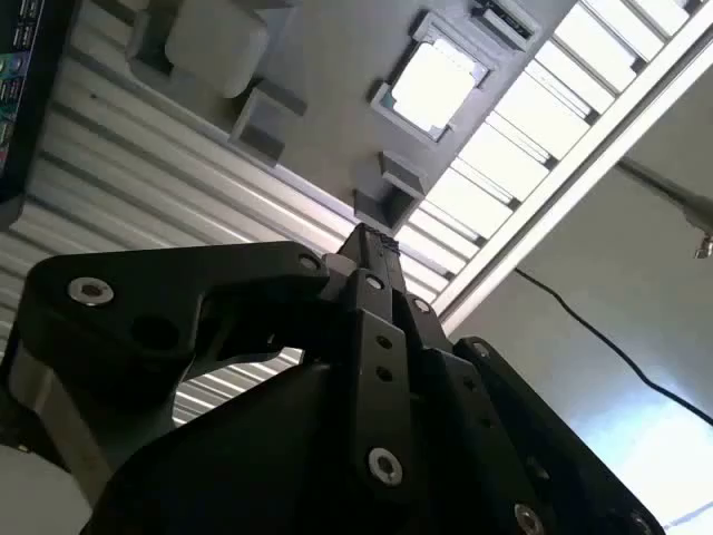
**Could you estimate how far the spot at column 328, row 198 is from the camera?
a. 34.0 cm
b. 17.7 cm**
a. 34.0 cm

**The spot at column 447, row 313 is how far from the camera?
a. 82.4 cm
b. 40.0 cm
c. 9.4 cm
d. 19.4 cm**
b. 40.0 cm

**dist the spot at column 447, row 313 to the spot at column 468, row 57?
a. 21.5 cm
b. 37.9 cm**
a. 21.5 cm

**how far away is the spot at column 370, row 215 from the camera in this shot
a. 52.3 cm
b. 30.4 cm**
b. 30.4 cm

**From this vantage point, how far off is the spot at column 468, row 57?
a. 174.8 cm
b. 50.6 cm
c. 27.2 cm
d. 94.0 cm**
c. 27.2 cm

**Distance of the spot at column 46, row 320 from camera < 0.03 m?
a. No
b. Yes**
a. No

